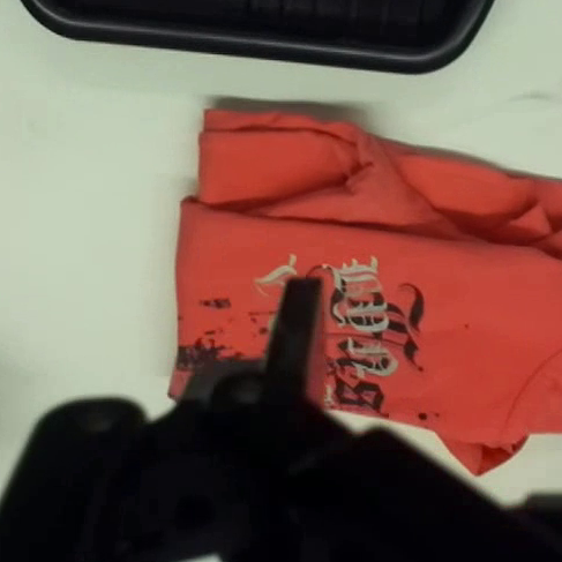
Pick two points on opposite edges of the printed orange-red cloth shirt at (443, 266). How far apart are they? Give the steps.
Actual span ~ 15.9 cm
Edges: (404, 421), (470, 162)
Span in pixels = sqrt((470 - 404)**2 + (421 - 162)**2) = 267 px
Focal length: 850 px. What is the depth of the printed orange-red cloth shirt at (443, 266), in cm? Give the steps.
Distance = focal length * actual span / span in pixels = 850 * 15.9 / 267 = 50.6 cm
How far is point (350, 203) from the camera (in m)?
0.467
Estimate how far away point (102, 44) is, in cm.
46.3
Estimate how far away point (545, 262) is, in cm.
47.2
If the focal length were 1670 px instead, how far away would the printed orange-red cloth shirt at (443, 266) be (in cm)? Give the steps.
Distance = focal length * actual span / span in pixels = 1670 * 15.9 / 267 = 99.4 cm
